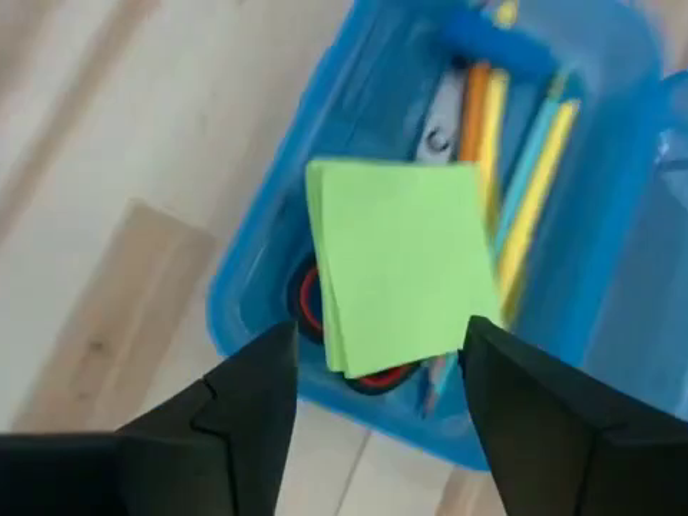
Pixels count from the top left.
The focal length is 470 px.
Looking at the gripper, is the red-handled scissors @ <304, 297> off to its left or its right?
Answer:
left
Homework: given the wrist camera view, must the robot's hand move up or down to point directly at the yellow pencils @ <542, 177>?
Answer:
up
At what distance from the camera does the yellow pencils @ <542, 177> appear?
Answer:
0.220 m
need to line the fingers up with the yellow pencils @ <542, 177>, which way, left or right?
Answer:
right
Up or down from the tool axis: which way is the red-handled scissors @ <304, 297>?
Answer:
down
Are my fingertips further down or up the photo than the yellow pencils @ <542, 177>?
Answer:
down
